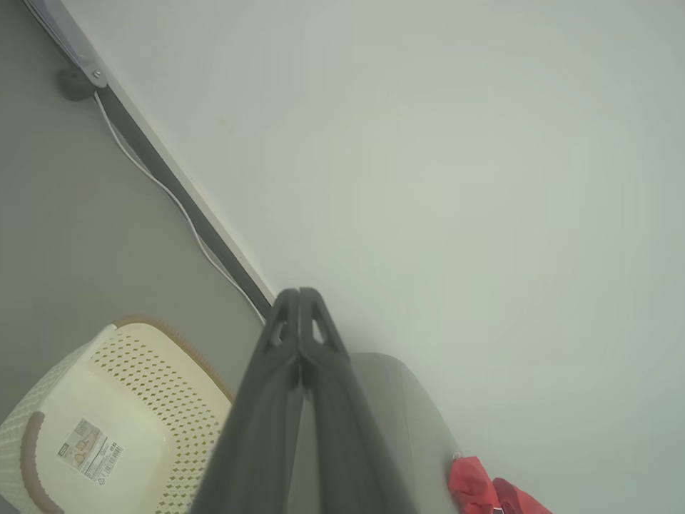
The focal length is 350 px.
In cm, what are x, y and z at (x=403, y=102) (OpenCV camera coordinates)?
(10.9, -27.6, 64.1)

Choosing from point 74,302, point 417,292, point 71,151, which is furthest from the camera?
point 417,292

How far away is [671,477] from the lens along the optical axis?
1094 mm

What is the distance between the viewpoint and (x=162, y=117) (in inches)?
26.95

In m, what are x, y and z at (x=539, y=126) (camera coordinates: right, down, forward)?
(0.346, -0.231, 0.645)

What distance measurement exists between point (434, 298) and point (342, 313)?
0.233m

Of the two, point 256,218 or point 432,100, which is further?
point 256,218

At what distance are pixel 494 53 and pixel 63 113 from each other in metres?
0.756

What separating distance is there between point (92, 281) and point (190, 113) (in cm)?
38.0

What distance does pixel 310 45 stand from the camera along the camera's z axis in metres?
0.602

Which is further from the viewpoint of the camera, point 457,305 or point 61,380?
point 457,305

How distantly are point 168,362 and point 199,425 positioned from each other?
13.2cm

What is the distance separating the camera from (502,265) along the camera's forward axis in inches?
31.50

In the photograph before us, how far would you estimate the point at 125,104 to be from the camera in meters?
0.663

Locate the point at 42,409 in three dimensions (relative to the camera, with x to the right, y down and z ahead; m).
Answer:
(-0.260, 0.132, 0.262)

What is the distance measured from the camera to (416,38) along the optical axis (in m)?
0.587

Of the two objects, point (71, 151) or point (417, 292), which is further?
point (417, 292)

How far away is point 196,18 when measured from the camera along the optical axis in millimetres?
589

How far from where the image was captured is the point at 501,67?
60.0 cm

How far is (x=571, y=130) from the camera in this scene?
0.644m

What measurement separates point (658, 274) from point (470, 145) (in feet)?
1.665

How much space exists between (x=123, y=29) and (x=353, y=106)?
1.485ft

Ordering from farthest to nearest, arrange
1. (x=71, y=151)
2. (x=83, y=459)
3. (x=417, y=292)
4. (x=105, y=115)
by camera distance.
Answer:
(x=417, y=292), (x=105, y=115), (x=71, y=151), (x=83, y=459)
